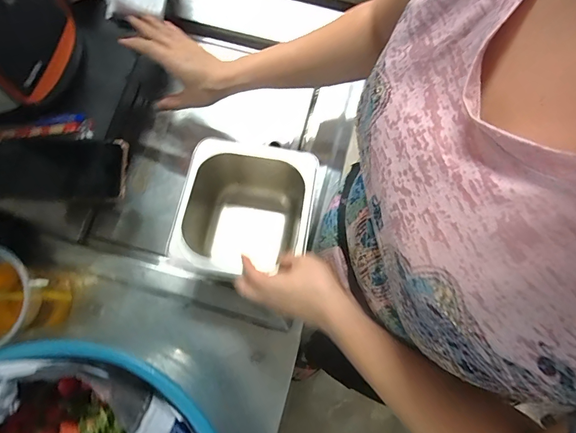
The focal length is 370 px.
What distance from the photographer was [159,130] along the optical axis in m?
0.587

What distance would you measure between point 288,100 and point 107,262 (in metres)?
0.390

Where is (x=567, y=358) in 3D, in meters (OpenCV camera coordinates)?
(0.120, 0.061, 0.163)

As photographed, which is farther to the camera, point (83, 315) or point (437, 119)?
point (83, 315)

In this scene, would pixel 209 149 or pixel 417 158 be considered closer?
pixel 417 158

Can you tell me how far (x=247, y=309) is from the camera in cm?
51.0

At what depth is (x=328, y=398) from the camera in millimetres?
1249

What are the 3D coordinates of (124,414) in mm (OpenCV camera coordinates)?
(-153, 186, 340)

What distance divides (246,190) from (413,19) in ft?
1.115

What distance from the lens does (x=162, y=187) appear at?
1.829 feet

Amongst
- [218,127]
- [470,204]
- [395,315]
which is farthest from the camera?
[218,127]

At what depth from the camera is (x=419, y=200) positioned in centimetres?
23.0

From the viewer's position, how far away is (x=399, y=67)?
260 mm

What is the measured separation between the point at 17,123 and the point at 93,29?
16.3 centimetres

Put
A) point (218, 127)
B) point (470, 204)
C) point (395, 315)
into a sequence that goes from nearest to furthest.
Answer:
point (470, 204), point (395, 315), point (218, 127)

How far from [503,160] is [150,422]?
367 millimetres

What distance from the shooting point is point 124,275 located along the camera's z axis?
51.2 cm

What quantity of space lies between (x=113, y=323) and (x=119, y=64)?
0.354 m

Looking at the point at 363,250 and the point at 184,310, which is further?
the point at 184,310

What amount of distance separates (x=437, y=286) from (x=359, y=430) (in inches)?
49.09

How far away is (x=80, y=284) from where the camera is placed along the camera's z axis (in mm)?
507

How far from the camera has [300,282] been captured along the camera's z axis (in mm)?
364

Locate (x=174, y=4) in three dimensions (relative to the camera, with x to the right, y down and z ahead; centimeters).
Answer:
(-18.5, -34.5, 60.2)
